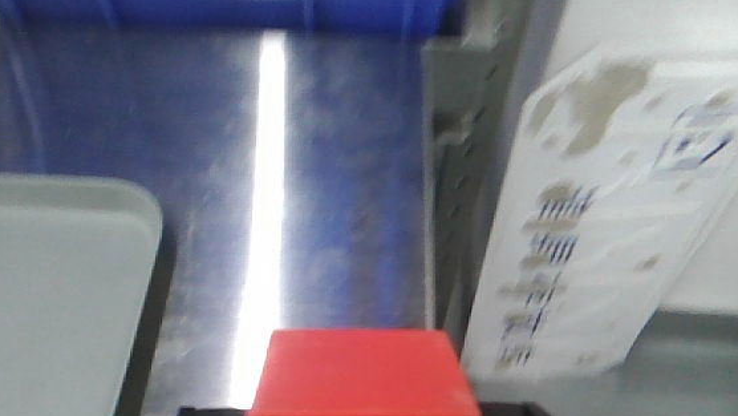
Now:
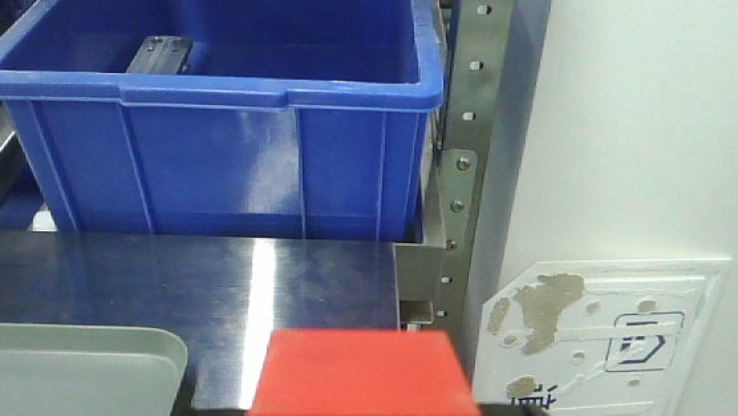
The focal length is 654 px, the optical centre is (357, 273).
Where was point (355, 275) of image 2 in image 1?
[375, 96]
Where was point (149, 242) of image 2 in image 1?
[111, 43]
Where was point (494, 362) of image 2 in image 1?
[529, 164]
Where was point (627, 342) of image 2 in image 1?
[684, 143]
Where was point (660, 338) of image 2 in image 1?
[723, 138]
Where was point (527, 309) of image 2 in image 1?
[577, 103]
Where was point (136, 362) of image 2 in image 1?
[101, 224]
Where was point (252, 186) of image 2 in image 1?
out of view
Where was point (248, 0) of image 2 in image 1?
out of view
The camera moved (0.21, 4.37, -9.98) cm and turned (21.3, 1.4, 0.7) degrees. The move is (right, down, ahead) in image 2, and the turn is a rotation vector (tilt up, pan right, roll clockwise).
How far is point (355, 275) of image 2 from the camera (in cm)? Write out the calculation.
Same point in image 1: (375, 96)
Lens distortion: small
Corrected for the turn = (375, 96) rotated by (-21.3, -1.4, -0.7) degrees = (358, 343)
Disparity in y = 343 - 275 = 68 px
Pixels from centre = 343 - 273 = 70 px
Depth = (focal length * move down - pixels from centre * move ahead) / disparity = (654 * 4.37 - 70 * (-9.98)) / 68 = (2857.98 - (-698.6)) / 68 = 3556.58 / 68 = 52.3 cm
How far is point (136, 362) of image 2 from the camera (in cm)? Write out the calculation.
Same point in image 1: (101, 224)
Lens distortion: small
Corrected for the turn = (101, 224) rotated by (-21.3, -1.4, -0.7) degrees = (71, 477)
Disparity in y = 477 - 362 = 115 px
Pixels from centre = 477 - 273 = 204 px
Depth = (focal length * move down - pixels from centre * move ahead) / disparity = (654 * 4.37 - 204 * (-9.98)) / 115 = (2857.98 - (-2035.92)) / 115 = 4893.9 / 115 = 42.6 cm
